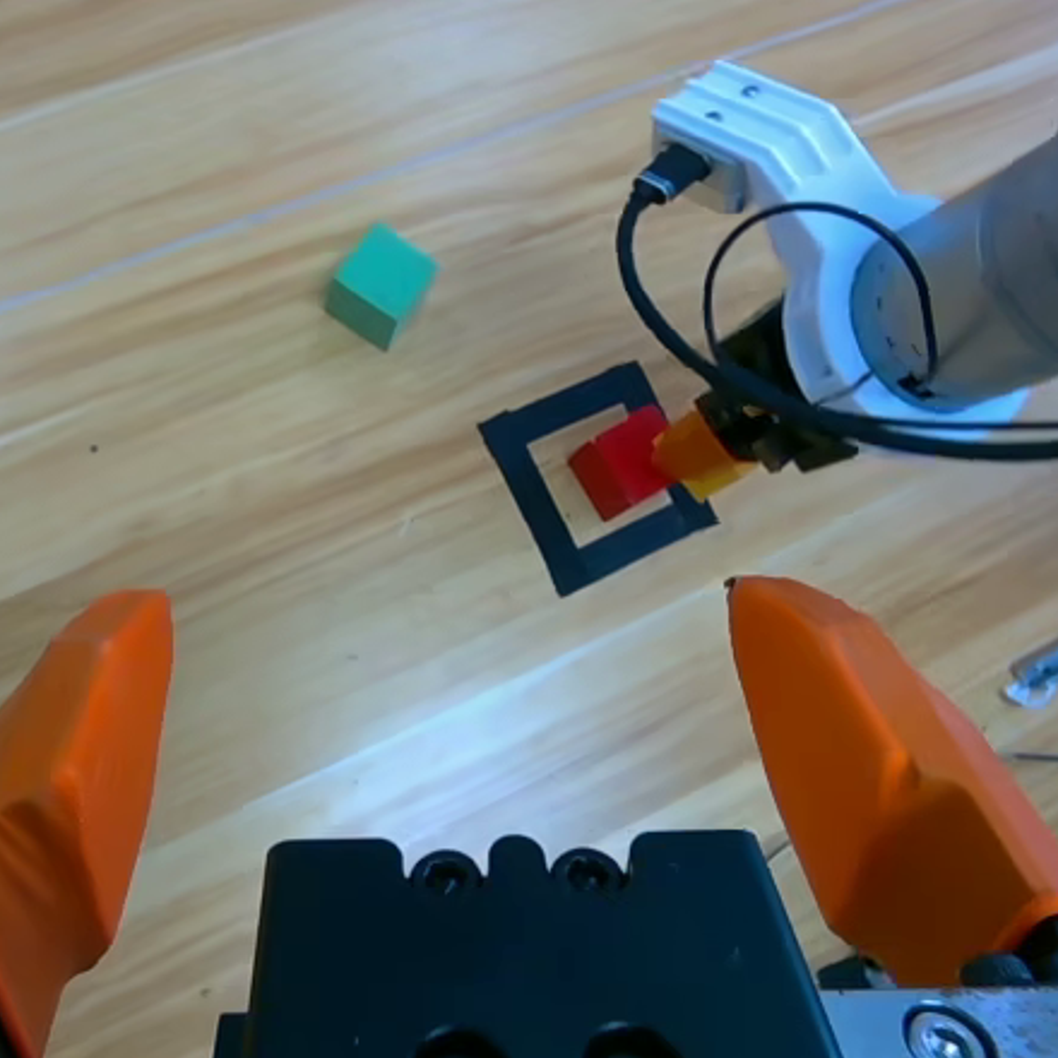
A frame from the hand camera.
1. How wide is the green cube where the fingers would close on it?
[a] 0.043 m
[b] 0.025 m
a
